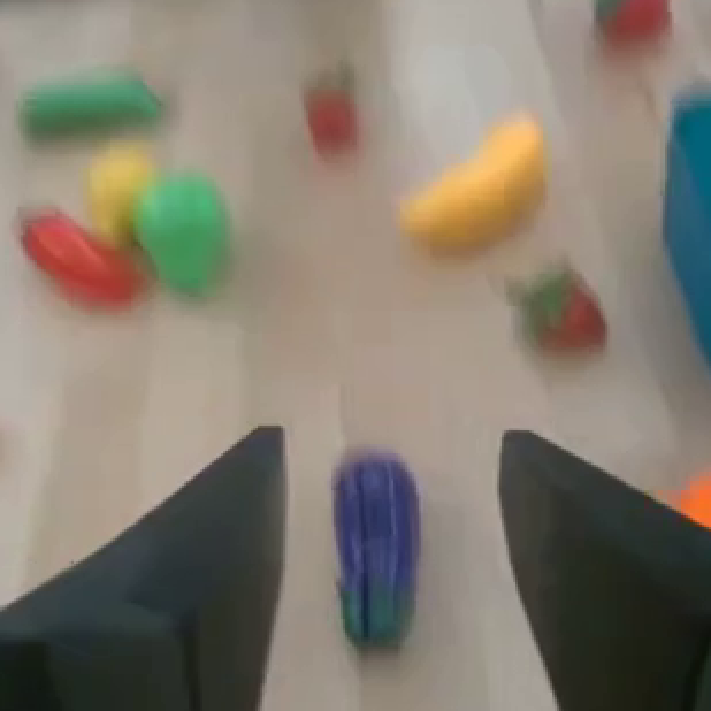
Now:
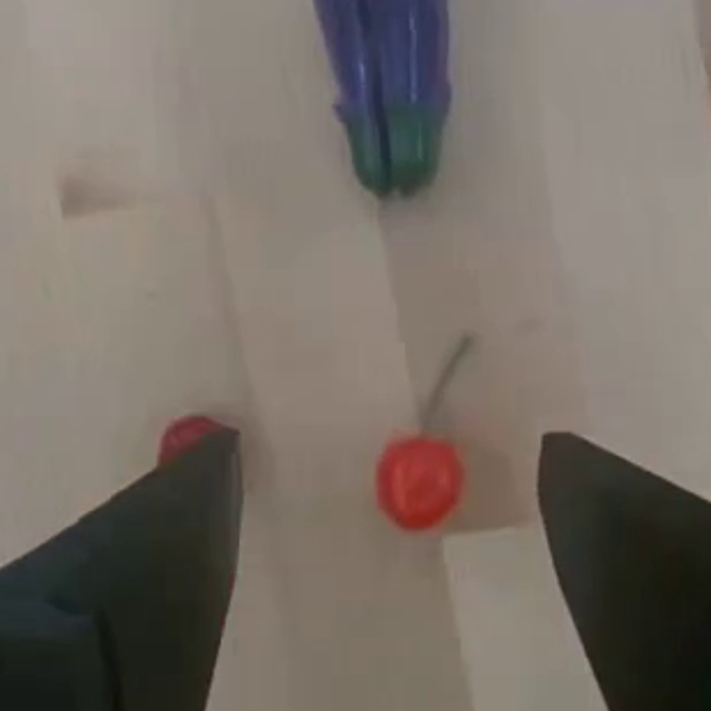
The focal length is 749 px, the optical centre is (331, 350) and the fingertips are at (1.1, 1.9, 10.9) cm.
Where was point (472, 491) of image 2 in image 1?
out of view
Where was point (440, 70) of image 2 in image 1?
[412, 568]
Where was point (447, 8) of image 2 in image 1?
[420, 528]
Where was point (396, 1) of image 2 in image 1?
[385, 522]
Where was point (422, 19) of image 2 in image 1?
[401, 535]
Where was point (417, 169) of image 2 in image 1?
[388, 631]
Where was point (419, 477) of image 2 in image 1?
out of view
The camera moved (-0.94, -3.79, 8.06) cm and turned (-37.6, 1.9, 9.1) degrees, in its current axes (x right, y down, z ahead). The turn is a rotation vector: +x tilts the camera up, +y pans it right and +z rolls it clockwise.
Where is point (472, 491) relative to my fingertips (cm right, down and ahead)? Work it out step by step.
In image 1: out of view, so can't triangulate
Estimated depth: about 21.2 cm
Right of the camera = (x - centre x) * depth / focal length = (472 - 331) * 21.2 / 749 = 4.0 cm
Down from the camera = (y - centre y) * depth / focal length = (491 - 350) * 21.2 / 749 = 4.0 cm
Offset = (right, down, depth) - fingertips = (4.0, 4.0, 21.2) - (1.1, 1.9, 10.9) = (2.9, 2.1, 10.3) cm
Between the fingers? no
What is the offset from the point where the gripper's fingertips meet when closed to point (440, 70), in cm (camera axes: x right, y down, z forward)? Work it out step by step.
In image 1: (412, 568)
Lens distortion: small
Without the rotation = (412, 568) rotated by (37.6, -1.9, -9.1) degrees = (382, 44)
Disparity in x = 382 - 440 = -58 px
Pixels from centre = 382 - 331 = 51 px
Depth = (focal length * move right - pixels from centre * move ahead) / disparity = (749 * (-0.94) - 51 * 8.06) / (-58) = (-704.06 - 411.06) / (-58) = -1115.12 / (-58) = 19.2 cm
Right of the camera = (x - centre x) * depth / focal length = (440 - 331) * 19.2 / 749 = 2.8 cm
Down from the camera = (y - centre y) * depth / focal length = (70 - 350) * 19.2 / 749 = -7.2 cm
Offset = (right, down, depth) - fingertips = (2.8, -7.2, 19.2) - (1.1, 1.9, 10.9) = (1.7, -9.1, 8.3) cm
Between the fingers? no
